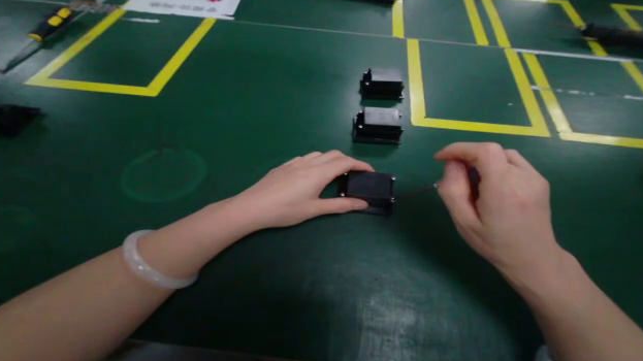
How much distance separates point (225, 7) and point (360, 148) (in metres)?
0.50

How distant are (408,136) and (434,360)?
298 millimetres

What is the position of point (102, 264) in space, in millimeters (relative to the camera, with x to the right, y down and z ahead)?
(-159, 79, 255)

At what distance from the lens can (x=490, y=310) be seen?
311 mm

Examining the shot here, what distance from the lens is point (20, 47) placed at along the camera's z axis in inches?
19.75

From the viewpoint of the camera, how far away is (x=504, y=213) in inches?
8.24

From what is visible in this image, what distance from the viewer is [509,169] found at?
206 millimetres

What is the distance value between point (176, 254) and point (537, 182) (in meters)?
0.27

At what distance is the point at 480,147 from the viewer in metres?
0.20

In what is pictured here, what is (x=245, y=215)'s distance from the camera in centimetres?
28.4

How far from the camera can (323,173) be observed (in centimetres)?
30.9

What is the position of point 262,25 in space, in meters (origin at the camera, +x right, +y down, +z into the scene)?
(-0.107, -0.378, 0.553)

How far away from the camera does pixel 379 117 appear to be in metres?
0.39

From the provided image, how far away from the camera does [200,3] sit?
1.956 feet

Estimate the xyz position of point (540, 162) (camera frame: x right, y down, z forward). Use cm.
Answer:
(27.5, -3.1, 40.7)
